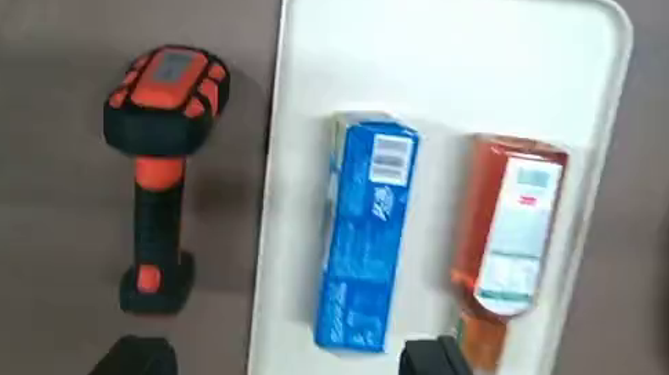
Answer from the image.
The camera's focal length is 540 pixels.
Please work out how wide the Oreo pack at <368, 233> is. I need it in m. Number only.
0.054
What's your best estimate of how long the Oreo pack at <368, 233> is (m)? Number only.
0.180
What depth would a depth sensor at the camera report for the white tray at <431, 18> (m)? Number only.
0.405
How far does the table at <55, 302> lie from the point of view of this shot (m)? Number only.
0.462
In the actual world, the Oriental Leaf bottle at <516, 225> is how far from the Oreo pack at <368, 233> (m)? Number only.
0.106
